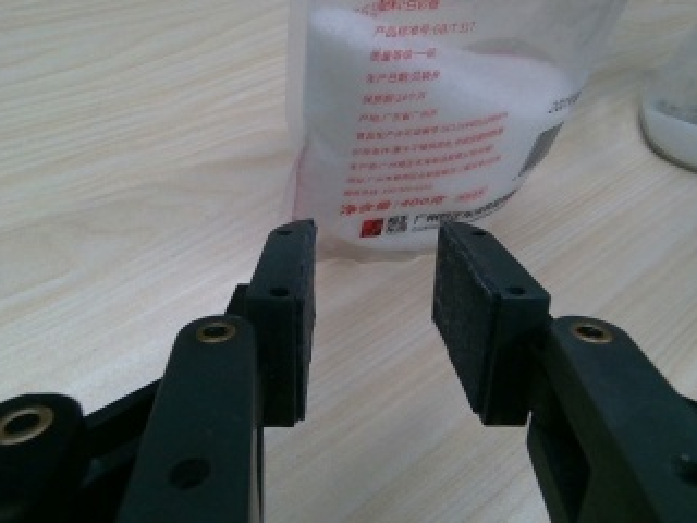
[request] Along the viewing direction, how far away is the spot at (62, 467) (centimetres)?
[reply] 5.3 cm
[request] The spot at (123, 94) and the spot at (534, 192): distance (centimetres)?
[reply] 21.1 cm
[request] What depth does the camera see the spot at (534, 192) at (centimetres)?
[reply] 23.3 cm
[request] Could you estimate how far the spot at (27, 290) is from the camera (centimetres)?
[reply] 16.2 cm
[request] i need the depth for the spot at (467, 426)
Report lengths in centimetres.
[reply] 15.6 cm
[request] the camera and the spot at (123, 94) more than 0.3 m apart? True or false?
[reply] false
